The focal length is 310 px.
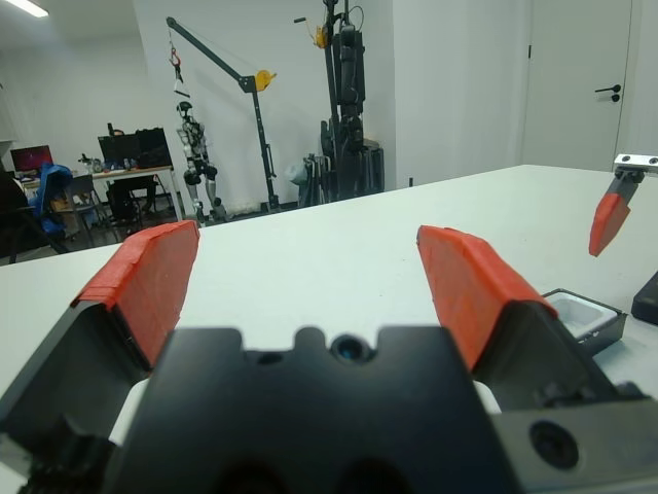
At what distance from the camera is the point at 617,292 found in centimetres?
27.8

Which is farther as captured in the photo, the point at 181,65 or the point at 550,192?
the point at 181,65

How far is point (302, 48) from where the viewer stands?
8.455 ft

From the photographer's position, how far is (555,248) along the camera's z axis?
0.38 metres

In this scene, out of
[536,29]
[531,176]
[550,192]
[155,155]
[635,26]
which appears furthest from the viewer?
[155,155]

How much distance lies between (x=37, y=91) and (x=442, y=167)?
12.540 ft

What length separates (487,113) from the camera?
234.7cm

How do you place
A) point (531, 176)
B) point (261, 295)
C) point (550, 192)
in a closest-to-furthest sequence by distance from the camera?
1. point (261, 295)
2. point (550, 192)
3. point (531, 176)

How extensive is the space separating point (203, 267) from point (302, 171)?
2.27 m

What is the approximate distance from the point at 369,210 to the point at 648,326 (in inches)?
17.50

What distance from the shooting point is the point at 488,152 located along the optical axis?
245.5cm

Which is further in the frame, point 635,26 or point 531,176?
point 635,26

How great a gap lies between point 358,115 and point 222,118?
1.40 meters

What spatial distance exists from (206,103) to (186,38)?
1.478 feet

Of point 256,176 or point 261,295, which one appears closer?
point 261,295

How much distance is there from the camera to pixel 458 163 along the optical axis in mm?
2450

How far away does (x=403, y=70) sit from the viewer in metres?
2.16

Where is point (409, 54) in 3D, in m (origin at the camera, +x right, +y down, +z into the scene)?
(0.694, -1.416, 2.127)

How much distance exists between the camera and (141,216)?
316.6 cm

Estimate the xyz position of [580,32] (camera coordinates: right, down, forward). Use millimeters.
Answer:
(1677, -1402, 1824)

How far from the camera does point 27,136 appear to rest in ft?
9.94

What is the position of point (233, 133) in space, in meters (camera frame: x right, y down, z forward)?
(-0.649, -1.084, 2.664)

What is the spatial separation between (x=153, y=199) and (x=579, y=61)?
3.55 metres
